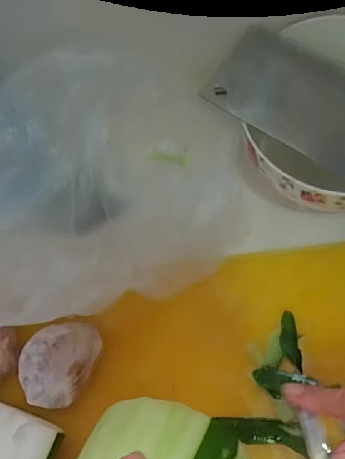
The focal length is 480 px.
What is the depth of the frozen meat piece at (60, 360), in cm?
38.1
